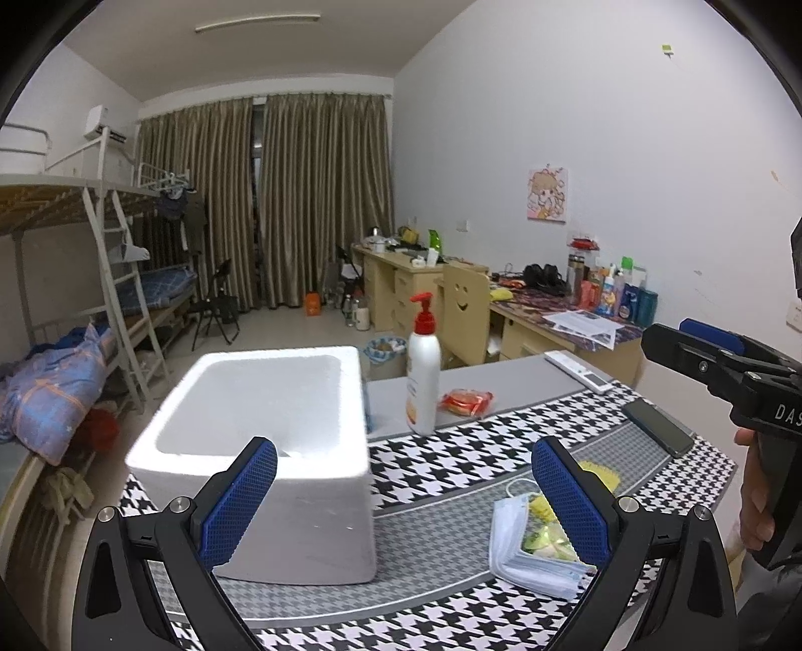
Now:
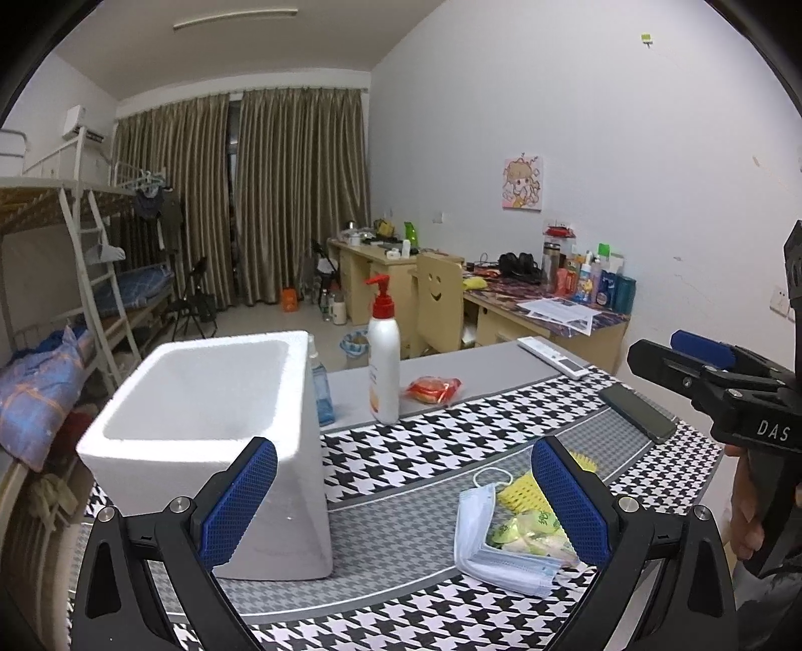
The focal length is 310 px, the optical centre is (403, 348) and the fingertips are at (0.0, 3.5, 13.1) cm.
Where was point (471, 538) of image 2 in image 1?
[506, 545]
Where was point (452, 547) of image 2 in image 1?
[487, 553]
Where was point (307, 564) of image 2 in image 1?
[351, 569]
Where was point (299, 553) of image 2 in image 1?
[348, 559]
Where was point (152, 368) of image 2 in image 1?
[198, 379]
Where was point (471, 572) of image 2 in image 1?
[505, 576]
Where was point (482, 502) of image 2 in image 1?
[516, 511]
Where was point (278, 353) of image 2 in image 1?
[328, 368]
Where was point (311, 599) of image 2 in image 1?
[353, 602]
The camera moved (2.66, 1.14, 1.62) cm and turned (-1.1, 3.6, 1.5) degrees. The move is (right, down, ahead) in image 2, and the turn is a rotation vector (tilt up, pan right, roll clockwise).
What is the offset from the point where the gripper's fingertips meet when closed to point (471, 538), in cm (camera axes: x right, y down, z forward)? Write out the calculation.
Same point in image 1: (506, 545)
Lens distortion: too large to triangulate
Depth by eye ≈ 22.4 cm
Right of the camera ≈ 5.8 cm
Down from the camera ≈ 16.3 cm
Offset = (right, down, depth) − fingertips = (5.8, 16.3, 22.4) − (0.0, 3.5, 13.1) = (5.8, 12.8, 9.3) cm
Between the fingers? no
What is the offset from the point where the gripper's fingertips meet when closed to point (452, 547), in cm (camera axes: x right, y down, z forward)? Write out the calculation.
Same point in image 1: (487, 553)
Lens distortion: too large to triangulate
Depth by eye ≈ 24.5 cm
Right of the camera ≈ 4.6 cm
Down from the camera ≈ 18.7 cm
Offset = (right, down, depth) − fingertips = (4.6, 18.7, 24.5) − (0.0, 3.5, 13.1) = (4.6, 15.2, 11.4) cm
Between the fingers? no
